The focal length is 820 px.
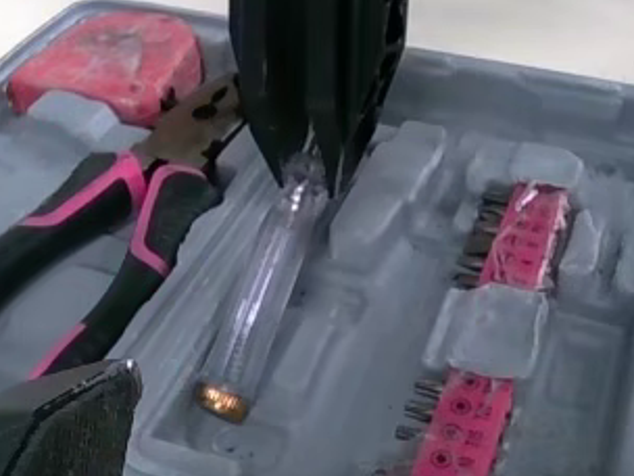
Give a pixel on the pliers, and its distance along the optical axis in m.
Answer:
(161, 222), 0.246 m

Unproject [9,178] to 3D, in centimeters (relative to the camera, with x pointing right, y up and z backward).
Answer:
(-9.9, 1.9, -27.2)

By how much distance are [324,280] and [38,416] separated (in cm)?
16.0

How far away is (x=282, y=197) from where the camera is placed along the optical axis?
0.740 ft

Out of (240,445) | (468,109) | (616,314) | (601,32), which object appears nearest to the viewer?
(240,445)

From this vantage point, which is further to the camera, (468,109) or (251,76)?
(468,109)

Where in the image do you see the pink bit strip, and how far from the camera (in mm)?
(499, 272), 226 mm

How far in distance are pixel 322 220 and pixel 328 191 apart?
0.059 feet

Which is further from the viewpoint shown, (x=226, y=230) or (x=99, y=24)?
(x=99, y=24)

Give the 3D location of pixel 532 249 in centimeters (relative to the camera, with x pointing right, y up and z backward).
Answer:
(6.1, -0.3, -23.2)

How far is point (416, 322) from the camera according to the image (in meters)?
0.220

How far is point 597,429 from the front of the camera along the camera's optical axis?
19.4 centimetres

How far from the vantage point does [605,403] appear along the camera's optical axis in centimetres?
20.0

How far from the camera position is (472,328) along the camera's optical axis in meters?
0.209

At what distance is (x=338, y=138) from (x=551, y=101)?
0.116 metres

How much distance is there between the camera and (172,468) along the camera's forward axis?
7.05 inches

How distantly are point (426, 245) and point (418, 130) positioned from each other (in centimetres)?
5.4

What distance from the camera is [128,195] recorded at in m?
0.259

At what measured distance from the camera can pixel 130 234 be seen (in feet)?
0.827
